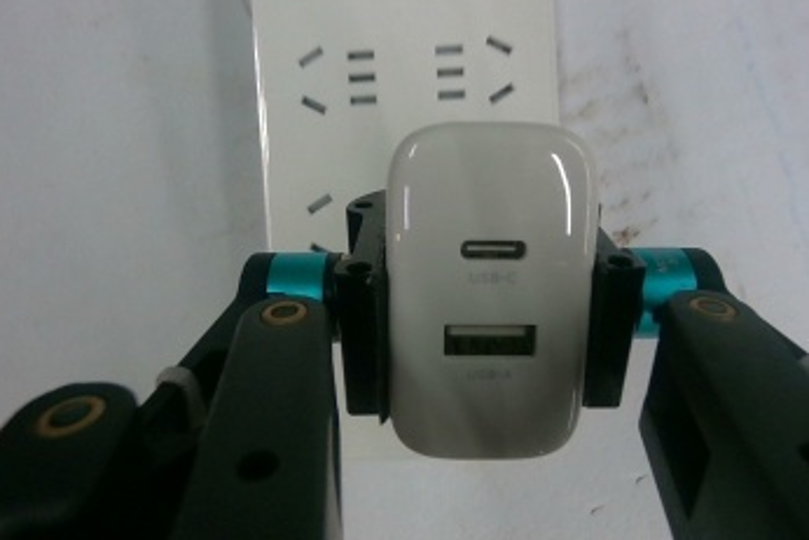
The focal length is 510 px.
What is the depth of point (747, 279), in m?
0.175
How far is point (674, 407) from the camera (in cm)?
7.3
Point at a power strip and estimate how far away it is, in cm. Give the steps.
Pixel: (400, 50)
Edge pixels: (260, 114), (557, 114)
Size in the image = 557 - 260 = 297 px
True size ≈ 8.5 cm
Depth = focal length × true size / size in the image = 510 × 8.5 / 297 = 14.6 cm
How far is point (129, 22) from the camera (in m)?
0.174
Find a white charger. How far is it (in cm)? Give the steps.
Pixel: (485, 288)
Edge pixels: (492, 122), (492, 457)
Size in the image = 457 - 122 = 335 px
True size ≈ 5.9 cm
Depth = focal length × true size / size in the image = 510 × 5.9 / 335 = 9.0 cm
